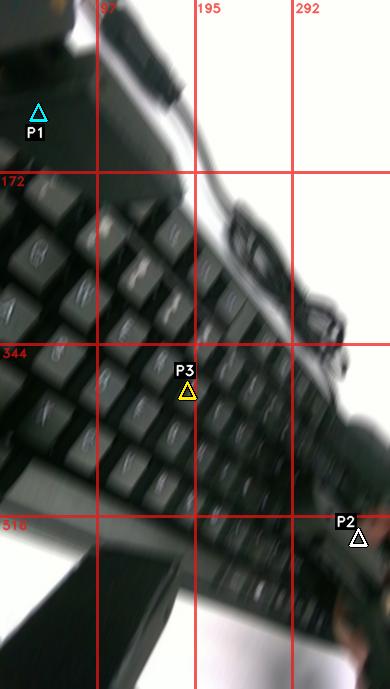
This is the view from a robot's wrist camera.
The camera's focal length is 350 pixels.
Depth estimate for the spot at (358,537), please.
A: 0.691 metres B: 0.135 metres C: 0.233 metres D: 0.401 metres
B
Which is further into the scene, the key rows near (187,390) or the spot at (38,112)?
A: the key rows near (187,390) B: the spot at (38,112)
A
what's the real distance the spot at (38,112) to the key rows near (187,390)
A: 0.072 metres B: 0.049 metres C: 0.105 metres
C
